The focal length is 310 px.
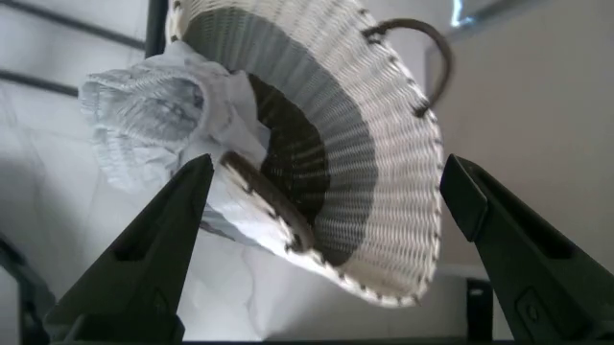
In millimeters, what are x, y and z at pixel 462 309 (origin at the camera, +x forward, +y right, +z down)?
(1099, 564, 489)

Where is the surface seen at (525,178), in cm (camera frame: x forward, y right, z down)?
(84.9, 60.9, 1.8)

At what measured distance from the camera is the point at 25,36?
0.598 m

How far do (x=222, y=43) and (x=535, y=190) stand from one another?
2.822ft

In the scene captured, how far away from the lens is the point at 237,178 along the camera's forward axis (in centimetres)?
28.1

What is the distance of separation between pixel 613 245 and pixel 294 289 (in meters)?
0.738

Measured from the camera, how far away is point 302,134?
0.696 meters

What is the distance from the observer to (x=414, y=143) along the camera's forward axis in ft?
1.601

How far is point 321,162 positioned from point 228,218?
1.085 feet

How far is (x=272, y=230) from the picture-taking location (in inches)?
12.99

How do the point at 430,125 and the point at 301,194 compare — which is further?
the point at 301,194

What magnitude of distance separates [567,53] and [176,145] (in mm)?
1032

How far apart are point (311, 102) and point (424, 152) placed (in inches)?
10.06

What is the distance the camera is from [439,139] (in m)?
0.451

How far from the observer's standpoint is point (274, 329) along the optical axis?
76.9 cm

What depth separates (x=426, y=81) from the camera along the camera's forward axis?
1165mm

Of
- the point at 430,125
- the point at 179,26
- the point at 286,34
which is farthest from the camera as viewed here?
the point at 286,34

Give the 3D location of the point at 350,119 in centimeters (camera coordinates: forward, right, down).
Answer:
(59.5, 8.7, -10.1)

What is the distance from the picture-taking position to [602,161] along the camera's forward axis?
72.1cm

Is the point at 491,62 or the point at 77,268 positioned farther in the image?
the point at 491,62

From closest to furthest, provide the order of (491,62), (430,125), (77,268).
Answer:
(430,125) → (77,268) → (491,62)

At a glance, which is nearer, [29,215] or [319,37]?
[319,37]

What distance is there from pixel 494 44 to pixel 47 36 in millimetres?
1192
